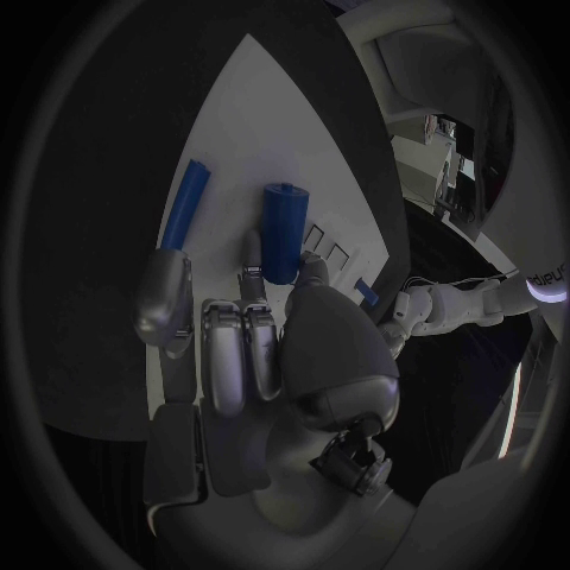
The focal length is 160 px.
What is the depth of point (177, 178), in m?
0.08
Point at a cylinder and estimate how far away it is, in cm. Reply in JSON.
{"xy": [279, 227], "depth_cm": 10.7}
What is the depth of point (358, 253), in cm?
23.1
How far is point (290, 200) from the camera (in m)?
0.10
